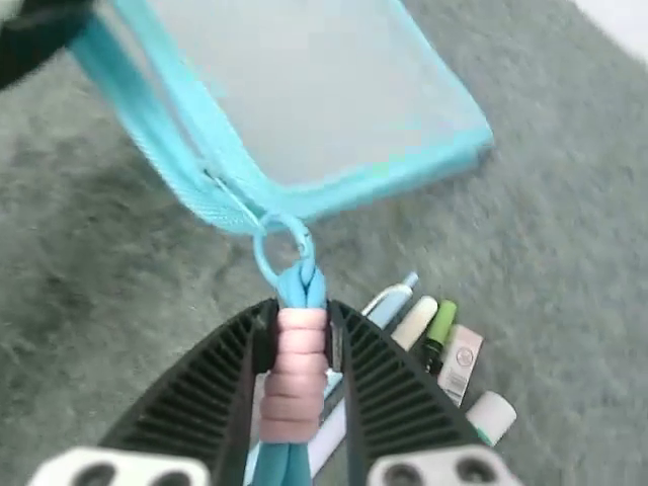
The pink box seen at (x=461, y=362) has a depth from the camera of 9.6 inches.
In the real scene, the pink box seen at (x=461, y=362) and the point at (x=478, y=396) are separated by 1.2 inches, point to point.
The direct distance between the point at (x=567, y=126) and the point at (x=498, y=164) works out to 2.8 inches.
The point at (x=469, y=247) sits 11.2 inches from the camera.
